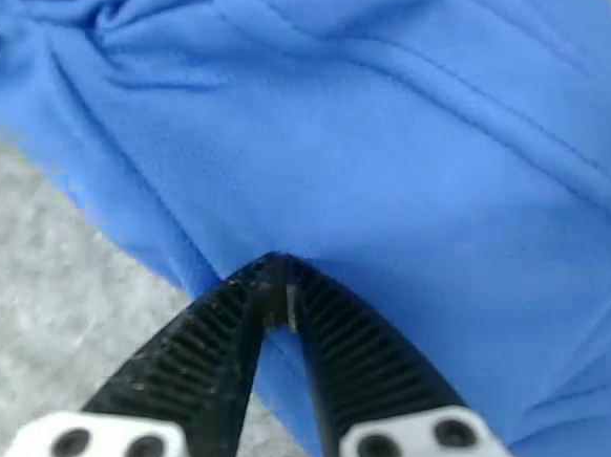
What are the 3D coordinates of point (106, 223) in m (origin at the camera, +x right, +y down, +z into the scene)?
(-0.048, -0.001, 0.115)

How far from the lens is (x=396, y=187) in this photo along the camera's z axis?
0.376 ft

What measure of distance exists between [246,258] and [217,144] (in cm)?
3.1

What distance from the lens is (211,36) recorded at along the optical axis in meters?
0.10

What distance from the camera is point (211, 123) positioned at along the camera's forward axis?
0.364 ft

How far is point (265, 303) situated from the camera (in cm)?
11.9

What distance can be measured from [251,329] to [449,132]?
0.06 meters

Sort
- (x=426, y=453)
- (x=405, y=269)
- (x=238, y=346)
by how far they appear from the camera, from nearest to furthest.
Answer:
1. (x=426, y=453)
2. (x=238, y=346)
3. (x=405, y=269)

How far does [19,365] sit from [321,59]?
0.12 m

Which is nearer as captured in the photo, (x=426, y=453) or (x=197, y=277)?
(x=426, y=453)

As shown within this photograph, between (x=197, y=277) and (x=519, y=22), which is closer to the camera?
(x=519, y=22)

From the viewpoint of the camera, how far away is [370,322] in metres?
0.10

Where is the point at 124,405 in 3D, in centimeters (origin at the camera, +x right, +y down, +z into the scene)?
(-3.2, 3.1, 8.4)

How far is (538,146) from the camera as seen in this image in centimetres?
10.7

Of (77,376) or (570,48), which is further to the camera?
(77,376)

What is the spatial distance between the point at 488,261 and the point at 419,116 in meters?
0.04

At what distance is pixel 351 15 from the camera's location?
0.10 m

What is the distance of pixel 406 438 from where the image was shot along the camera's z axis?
7.5 cm

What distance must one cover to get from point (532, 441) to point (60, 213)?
0.471 feet

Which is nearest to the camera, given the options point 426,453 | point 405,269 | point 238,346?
point 426,453

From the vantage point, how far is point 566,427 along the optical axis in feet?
0.45

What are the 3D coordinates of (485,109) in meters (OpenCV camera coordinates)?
(0.040, -0.026, 0.105)

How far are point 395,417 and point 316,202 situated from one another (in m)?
0.06
